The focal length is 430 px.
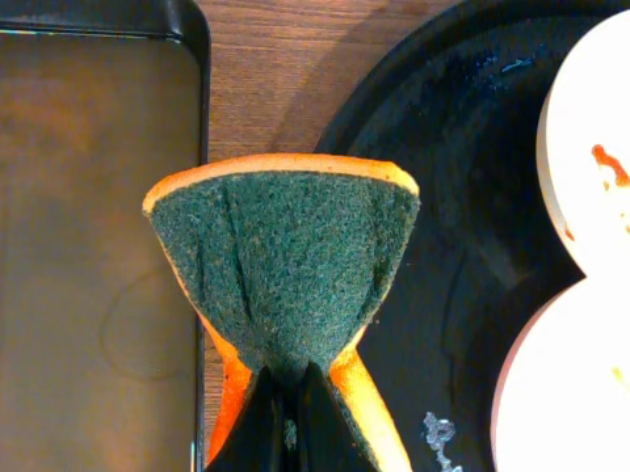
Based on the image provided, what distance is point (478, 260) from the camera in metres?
0.245

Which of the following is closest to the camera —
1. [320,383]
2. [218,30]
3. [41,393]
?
[320,383]

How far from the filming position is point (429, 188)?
24.3 centimetres

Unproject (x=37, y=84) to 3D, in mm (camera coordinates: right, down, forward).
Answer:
(-147, -80, 217)

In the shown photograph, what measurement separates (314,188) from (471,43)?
214mm

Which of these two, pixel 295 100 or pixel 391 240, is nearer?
pixel 391 240

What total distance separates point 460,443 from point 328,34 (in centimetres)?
24.0

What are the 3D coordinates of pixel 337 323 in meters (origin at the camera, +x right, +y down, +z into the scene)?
(0.005, 0.018, 0.088)

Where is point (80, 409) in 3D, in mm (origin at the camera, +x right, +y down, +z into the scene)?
(-119, 89, 210)

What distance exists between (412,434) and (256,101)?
20.1 centimetres

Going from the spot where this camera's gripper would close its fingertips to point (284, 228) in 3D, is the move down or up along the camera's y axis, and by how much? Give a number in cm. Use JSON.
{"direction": "up", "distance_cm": 3.5}

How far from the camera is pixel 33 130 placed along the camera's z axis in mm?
215

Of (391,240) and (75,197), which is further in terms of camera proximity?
(75,197)

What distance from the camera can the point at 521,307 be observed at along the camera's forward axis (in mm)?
247

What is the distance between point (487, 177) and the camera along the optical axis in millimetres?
248

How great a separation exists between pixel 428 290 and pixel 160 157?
163mm

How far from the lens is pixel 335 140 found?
9.08 inches

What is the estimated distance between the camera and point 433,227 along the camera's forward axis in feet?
0.793

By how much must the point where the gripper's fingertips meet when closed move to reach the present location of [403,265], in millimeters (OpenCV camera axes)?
(54, -18, 142)

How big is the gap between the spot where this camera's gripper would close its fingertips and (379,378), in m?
0.149

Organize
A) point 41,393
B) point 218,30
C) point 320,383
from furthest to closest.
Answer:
point 218,30, point 41,393, point 320,383

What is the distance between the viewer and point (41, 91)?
8.55 inches

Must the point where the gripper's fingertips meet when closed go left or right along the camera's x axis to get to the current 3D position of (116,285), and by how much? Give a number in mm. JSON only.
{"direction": "left", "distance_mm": 98}

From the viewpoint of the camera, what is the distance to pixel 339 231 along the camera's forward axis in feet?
0.288

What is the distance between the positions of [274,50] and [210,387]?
0.187m

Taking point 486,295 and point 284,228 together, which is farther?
point 486,295

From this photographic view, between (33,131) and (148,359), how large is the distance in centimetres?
13.4
